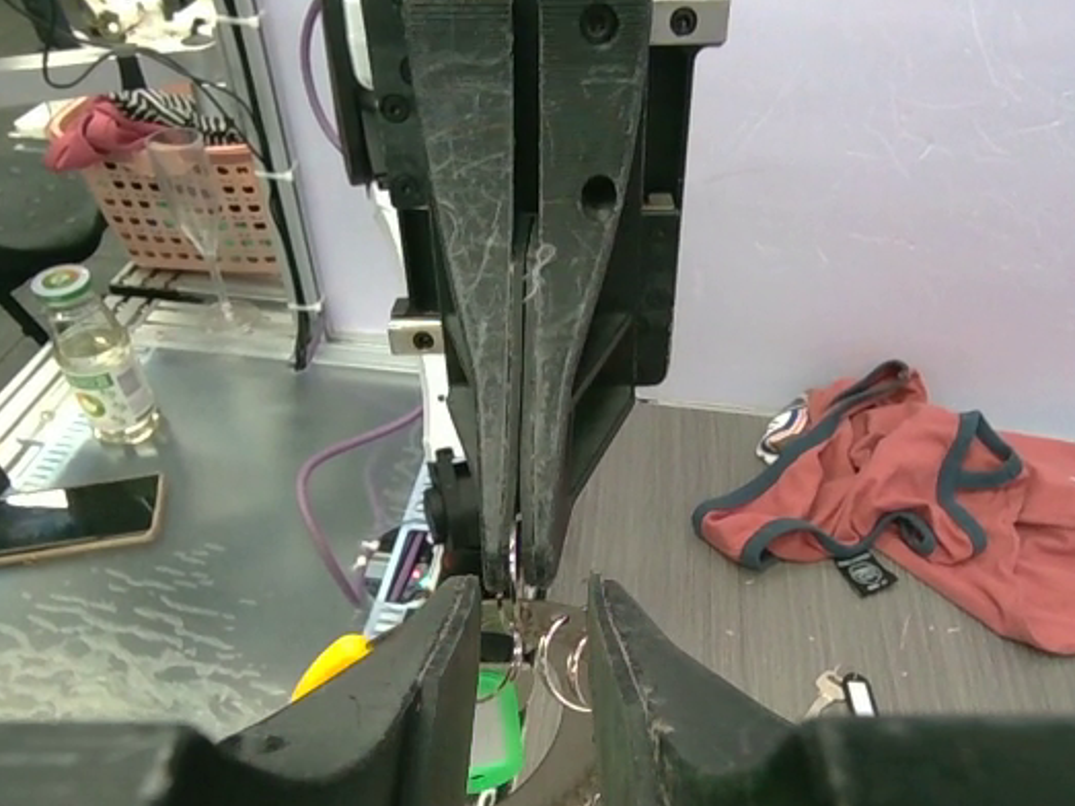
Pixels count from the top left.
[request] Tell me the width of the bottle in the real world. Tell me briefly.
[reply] About 6.5 cm, judging by the image.
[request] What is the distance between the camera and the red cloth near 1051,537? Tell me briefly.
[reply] Looks like 69.3 cm.
